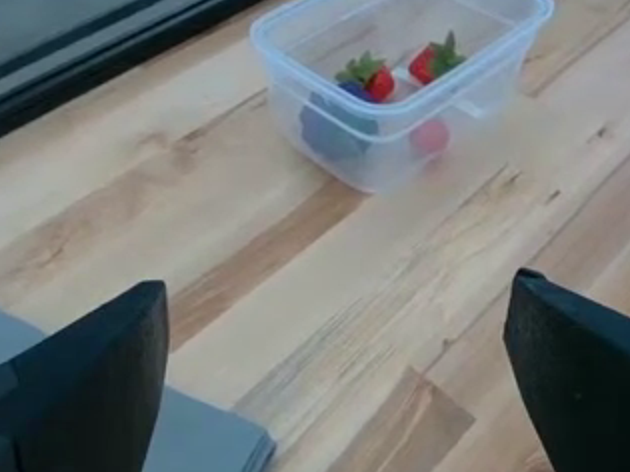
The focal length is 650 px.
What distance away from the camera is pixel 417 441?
312mm

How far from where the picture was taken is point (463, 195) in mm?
414

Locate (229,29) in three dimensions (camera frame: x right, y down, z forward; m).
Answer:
(-0.073, -0.175, 0.533)

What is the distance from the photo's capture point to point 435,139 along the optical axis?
15.81 inches

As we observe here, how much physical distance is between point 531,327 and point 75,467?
66 mm

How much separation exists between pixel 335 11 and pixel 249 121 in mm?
96

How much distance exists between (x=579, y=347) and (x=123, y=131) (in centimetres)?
40.9

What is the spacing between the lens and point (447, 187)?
41.9 centimetres

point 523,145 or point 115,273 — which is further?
point 523,145

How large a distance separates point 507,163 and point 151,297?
372mm

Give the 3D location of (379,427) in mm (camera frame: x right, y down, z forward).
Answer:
(29, 90, 315)

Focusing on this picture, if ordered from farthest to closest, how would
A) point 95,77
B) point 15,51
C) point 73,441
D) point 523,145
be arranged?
point 15,51
point 95,77
point 523,145
point 73,441

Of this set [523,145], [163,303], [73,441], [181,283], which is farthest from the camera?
[523,145]

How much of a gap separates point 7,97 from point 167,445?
296 mm

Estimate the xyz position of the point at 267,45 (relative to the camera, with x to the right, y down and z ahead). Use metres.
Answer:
(-0.029, -0.112, 0.372)

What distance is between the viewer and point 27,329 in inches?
12.93

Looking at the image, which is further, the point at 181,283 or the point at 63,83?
the point at 63,83

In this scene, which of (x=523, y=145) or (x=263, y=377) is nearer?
(x=263, y=377)

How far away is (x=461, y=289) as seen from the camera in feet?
1.21

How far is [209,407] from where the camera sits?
30.7 centimetres

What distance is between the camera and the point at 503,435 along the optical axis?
0.32m

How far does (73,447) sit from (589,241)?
37.3 cm

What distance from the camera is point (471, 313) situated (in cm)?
35.8
